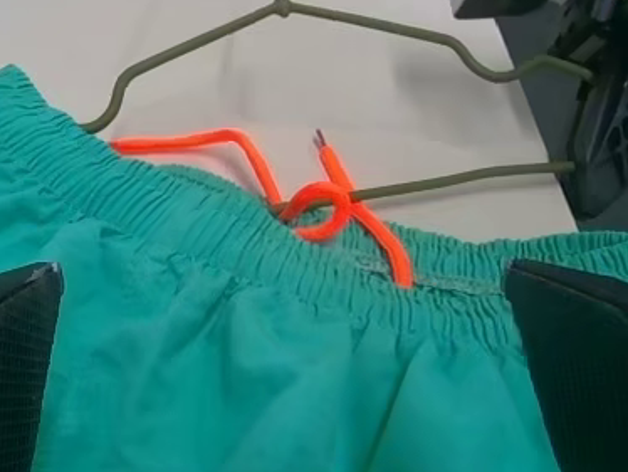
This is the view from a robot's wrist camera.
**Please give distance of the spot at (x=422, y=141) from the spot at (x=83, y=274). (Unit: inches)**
6.6 in

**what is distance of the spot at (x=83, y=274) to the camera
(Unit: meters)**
0.177 m

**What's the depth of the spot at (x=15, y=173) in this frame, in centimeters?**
20.4 cm

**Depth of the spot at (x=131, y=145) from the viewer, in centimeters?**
24.6 cm

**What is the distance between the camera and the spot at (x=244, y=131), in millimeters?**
279 mm

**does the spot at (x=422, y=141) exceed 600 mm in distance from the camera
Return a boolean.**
False

